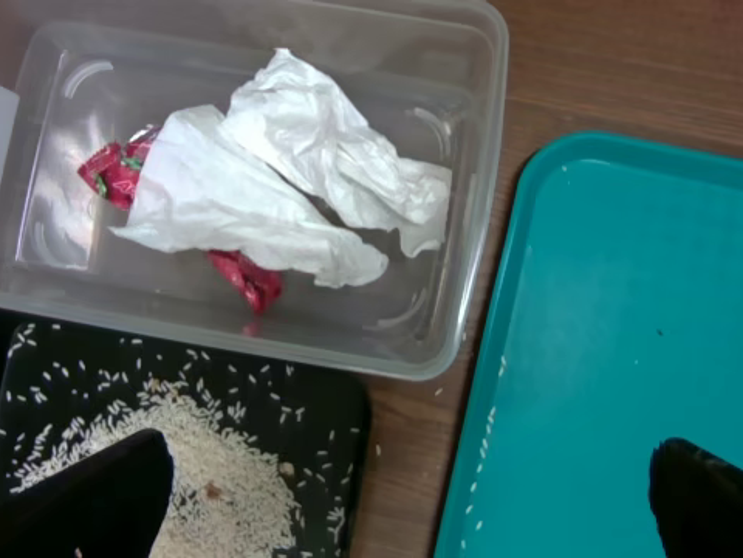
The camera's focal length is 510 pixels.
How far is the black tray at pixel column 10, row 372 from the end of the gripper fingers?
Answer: Roughly 37.0 centimeters.
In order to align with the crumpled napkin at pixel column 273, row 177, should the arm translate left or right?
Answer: Easy: left.
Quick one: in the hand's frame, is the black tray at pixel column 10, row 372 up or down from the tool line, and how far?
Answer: The gripper should go 13.4 centimeters down.
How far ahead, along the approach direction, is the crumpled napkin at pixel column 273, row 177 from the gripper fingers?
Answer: 23.5 centimeters from the fingertips.
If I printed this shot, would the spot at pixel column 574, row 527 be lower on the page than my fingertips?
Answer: Yes.
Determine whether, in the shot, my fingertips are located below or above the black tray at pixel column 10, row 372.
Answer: In the shot, the fingertips are below the black tray at pixel column 10, row 372.
